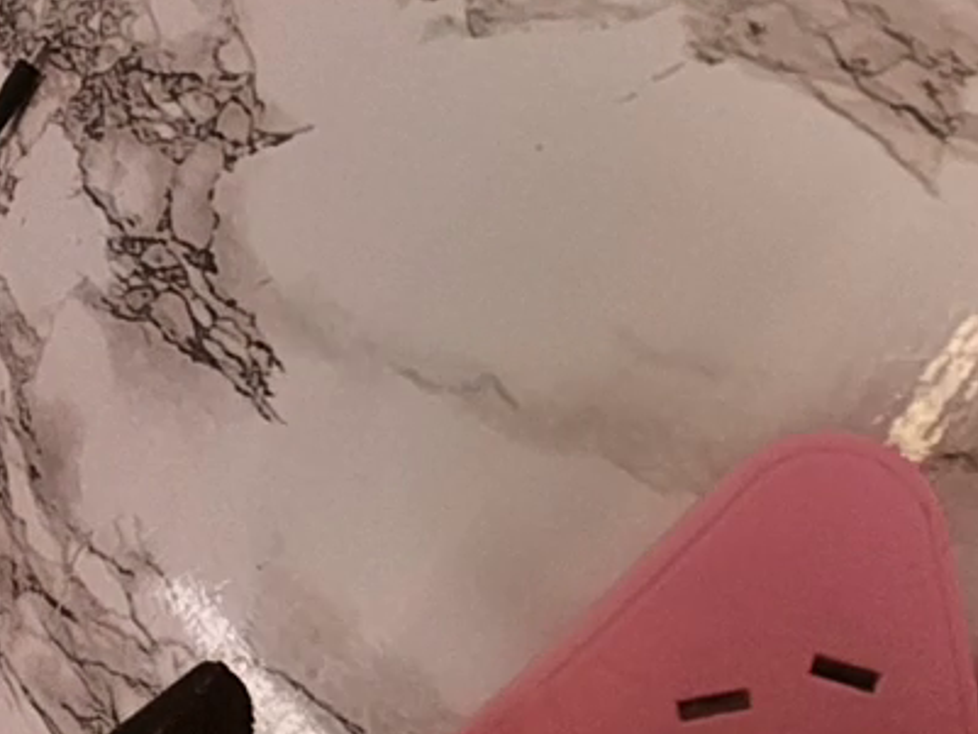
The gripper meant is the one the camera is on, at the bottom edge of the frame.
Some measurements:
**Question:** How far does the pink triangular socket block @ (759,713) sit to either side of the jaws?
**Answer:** 1.6 centimetres right.

